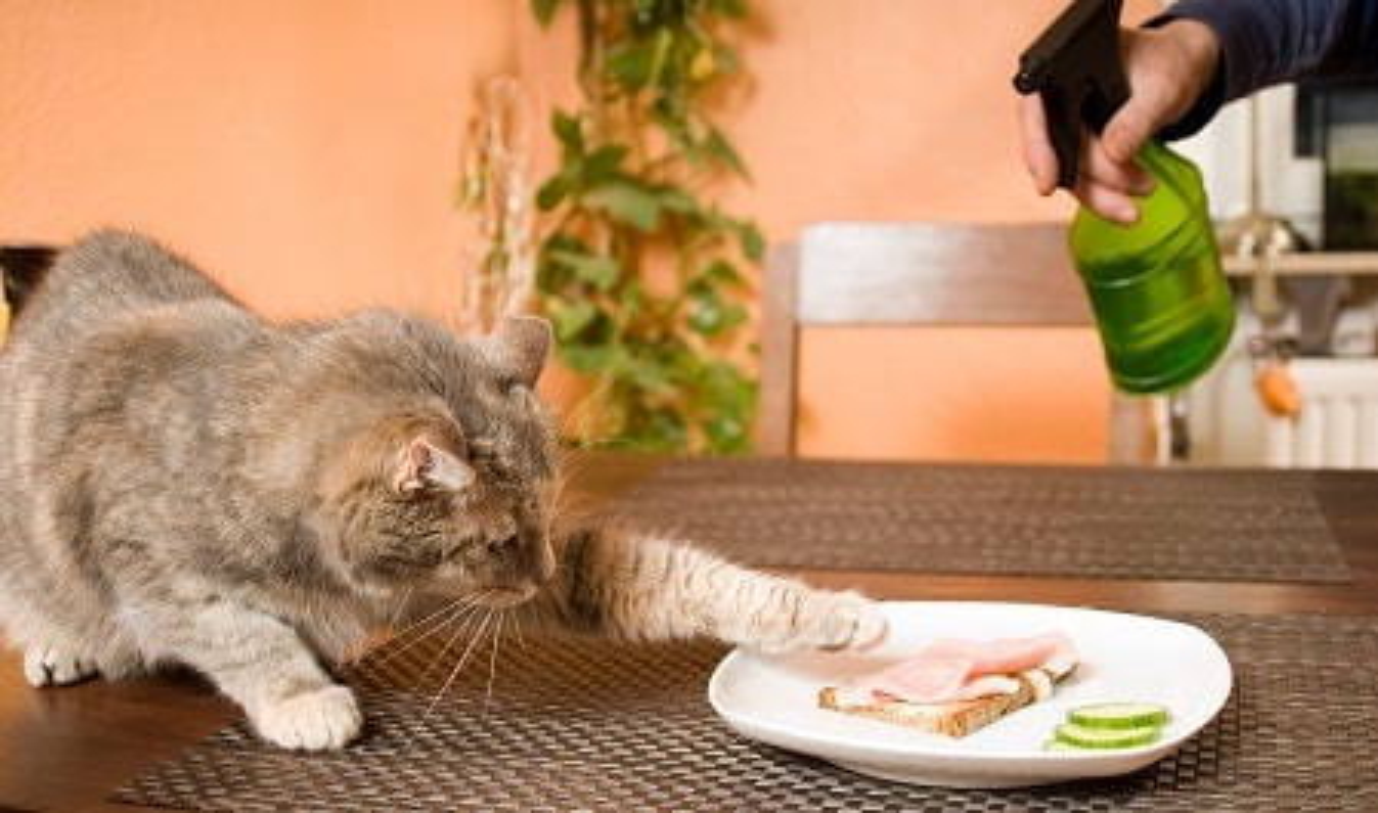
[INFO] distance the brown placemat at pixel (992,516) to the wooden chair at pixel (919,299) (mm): 506
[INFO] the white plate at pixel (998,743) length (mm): 253
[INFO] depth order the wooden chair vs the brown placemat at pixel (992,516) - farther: wooden chair
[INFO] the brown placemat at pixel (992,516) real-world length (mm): 496
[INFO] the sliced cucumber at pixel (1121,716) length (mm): 46
